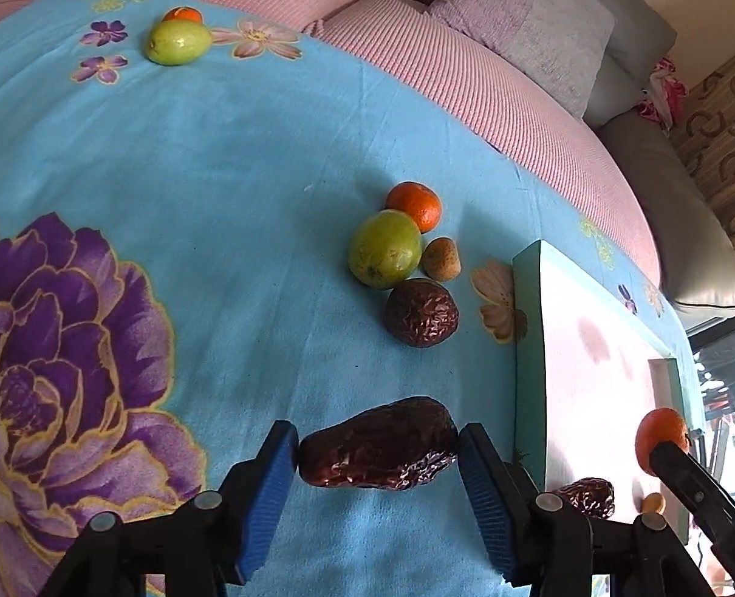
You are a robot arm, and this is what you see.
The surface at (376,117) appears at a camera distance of 27.9 centimetres.
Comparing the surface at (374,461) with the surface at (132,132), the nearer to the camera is the surface at (374,461).
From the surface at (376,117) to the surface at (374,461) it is 26.3 centimetres.
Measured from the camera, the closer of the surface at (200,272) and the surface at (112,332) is the surface at (112,332).
